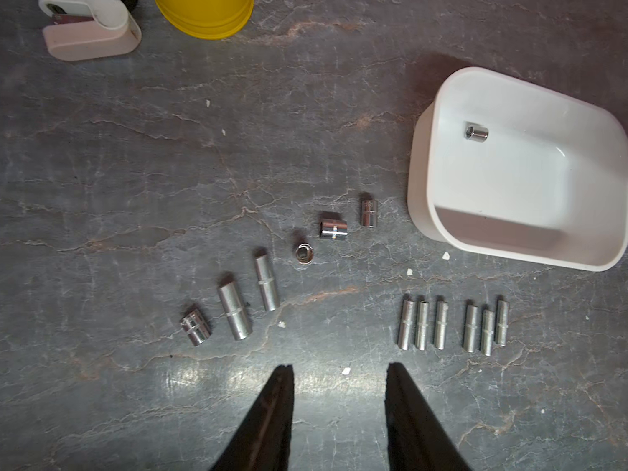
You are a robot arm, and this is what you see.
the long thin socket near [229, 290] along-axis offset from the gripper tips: 134 mm
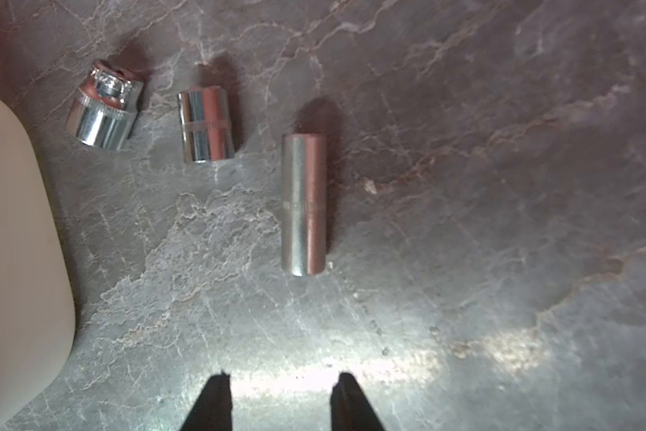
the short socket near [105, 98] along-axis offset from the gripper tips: 86 mm
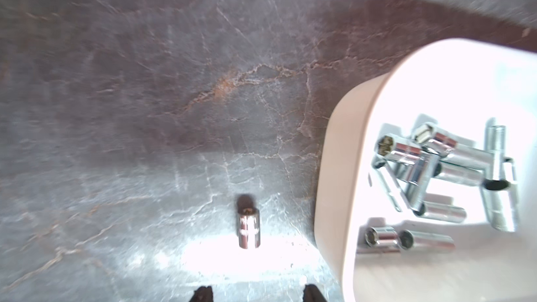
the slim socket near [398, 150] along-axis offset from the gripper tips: 100 mm
